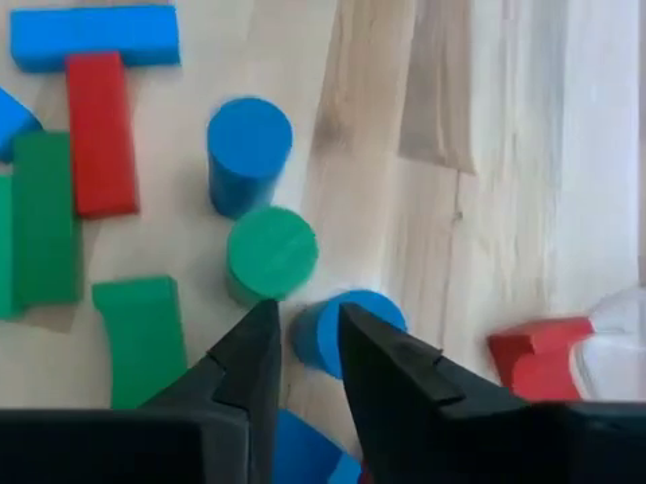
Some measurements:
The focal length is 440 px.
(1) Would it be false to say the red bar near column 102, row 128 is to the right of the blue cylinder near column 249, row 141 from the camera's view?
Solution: yes
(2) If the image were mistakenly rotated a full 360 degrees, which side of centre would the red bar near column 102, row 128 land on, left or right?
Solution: left
